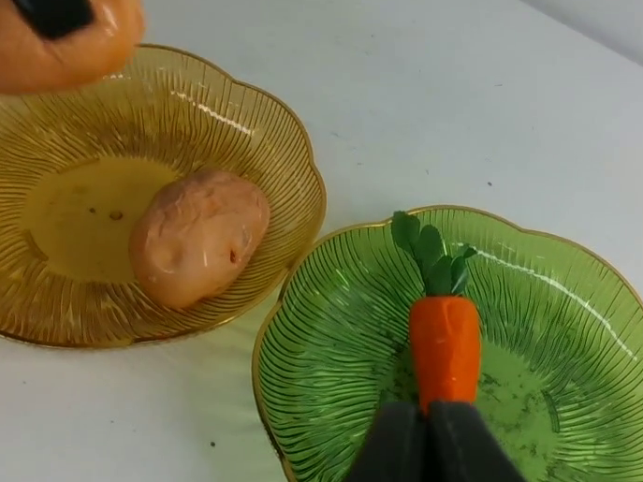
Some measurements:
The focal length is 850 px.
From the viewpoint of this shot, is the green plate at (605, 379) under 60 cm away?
yes
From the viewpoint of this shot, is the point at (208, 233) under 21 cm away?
no
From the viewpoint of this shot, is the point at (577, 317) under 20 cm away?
no
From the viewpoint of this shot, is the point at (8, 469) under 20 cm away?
no
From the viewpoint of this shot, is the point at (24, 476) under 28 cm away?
no
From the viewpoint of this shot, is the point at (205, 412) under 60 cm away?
yes
